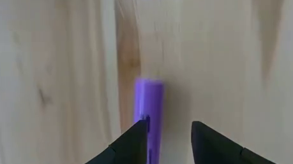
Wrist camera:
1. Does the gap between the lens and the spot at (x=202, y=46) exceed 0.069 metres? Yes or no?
yes
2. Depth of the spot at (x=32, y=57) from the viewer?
0.138 metres
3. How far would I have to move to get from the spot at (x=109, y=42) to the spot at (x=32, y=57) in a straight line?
0.051 metres
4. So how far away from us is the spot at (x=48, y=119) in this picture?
0.140 metres
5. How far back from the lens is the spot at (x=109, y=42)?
0.140 metres
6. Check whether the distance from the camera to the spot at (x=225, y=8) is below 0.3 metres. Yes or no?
yes
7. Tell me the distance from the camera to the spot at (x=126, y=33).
0.141 metres
